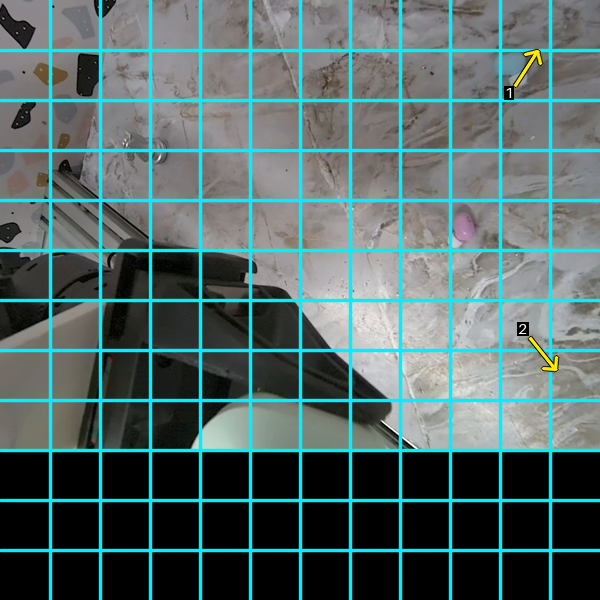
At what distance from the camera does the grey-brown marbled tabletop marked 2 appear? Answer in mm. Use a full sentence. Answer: The grey-brown marbled tabletop marked 2 has a depth from the camera of 288 millimeters.
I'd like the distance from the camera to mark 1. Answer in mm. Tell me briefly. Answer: Mark 1 lies at roughly 295 millimeters from the camera.
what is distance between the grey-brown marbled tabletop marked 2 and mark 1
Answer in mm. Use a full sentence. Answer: In the real scene, the grey-brown marbled tabletop marked 2 and mark 1 are separated by 227 millimeters, point to point.
